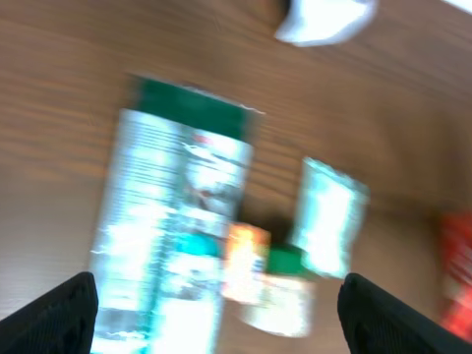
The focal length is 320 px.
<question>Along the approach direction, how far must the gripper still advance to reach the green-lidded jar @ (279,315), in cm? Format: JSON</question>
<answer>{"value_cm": 15.6}</answer>
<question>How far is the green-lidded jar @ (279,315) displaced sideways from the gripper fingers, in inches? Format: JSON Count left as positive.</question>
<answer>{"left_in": -2.6}</answer>
